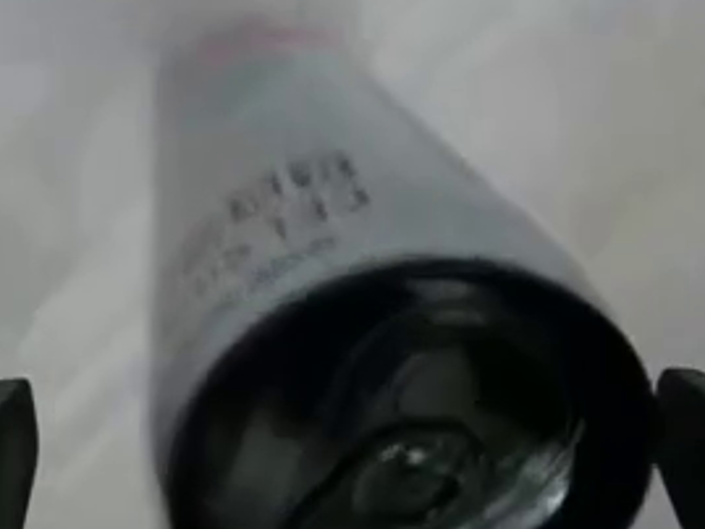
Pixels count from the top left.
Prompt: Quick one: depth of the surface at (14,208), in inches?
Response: About 8.8 inches from the camera.

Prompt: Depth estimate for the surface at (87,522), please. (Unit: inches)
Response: Approximately 10.7 inches.

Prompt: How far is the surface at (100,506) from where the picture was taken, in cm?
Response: 27.0 centimetres from the camera.

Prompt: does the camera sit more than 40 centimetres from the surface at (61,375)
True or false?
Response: false

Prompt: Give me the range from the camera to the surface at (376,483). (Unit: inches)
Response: Close to 4.5 inches.

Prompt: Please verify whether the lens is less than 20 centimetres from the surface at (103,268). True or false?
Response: false

